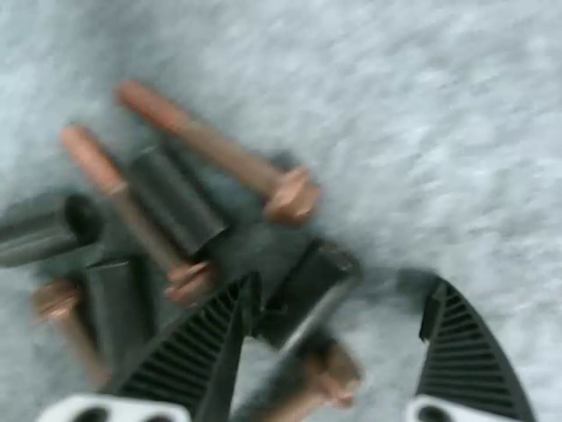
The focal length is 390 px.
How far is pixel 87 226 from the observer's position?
132 millimetres

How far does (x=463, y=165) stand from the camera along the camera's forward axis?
0.114m

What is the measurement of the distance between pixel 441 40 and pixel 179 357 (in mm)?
109

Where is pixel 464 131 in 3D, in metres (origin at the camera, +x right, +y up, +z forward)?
(0.050, 0.023, 0.113)

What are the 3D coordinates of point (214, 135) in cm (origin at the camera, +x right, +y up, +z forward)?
(-2.3, 2.3, 12.2)

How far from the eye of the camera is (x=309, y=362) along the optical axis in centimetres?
12.0

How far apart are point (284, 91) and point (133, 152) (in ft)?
0.181

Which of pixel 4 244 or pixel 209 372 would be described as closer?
pixel 209 372

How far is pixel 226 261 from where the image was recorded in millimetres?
129

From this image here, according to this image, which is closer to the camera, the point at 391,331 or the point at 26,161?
the point at 391,331

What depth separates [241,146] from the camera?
0.415 feet

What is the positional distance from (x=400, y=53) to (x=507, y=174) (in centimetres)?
4.6

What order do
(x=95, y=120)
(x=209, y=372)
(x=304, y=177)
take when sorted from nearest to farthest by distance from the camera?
1. (x=209, y=372)
2. (x=304, y=177)
3. (x=95, y=120)

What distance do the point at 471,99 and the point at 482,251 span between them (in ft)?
0.142

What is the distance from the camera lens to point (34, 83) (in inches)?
5.51

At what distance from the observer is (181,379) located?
0.084 m

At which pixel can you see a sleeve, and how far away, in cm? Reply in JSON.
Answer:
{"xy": [308, 286], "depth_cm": 11.4}

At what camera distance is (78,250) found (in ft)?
0.456
